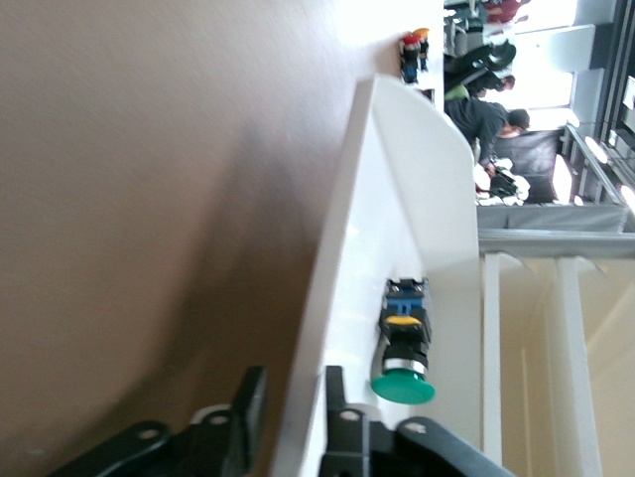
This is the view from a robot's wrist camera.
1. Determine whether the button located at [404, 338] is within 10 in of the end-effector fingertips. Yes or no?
Yes
